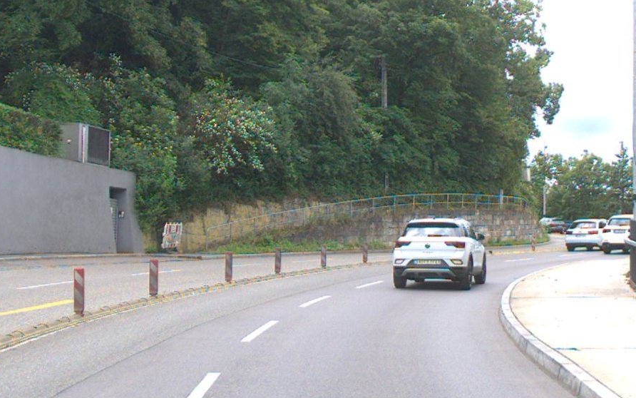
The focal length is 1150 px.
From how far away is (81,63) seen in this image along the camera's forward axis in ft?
163

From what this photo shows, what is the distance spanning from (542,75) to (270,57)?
2819 cm

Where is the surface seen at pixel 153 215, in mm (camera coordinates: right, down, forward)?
(-5922, 570, 41673)

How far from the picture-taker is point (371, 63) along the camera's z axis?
6624cm

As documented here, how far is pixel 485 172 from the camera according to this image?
66982 millimetres

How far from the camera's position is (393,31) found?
58.7 metres

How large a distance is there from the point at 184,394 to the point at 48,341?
15.4 ft

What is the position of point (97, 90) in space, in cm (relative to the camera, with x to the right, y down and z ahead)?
(-850, -398, 4474)

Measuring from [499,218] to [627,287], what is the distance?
147ft

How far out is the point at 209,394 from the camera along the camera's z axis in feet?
33.5

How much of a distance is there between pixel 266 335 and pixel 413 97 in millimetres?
45705

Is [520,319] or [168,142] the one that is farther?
[168,142]

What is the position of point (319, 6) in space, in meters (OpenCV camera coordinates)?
(0.09, -9.59, 60.16)

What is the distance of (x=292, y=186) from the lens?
51.3 meters

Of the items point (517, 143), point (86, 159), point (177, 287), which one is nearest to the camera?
point (177, 287)

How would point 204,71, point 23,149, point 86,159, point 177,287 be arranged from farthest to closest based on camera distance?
1. point 204,71
2. point 86,159
3. point 23,149
4. point 177,287

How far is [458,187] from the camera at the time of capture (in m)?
66.3

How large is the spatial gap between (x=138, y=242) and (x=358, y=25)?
80.5 feet

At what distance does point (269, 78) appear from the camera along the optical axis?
54.0m

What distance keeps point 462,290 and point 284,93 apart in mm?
26902

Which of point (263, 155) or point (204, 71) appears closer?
point (263, 155)

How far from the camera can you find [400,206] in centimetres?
6004

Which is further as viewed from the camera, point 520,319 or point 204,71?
point 204,71
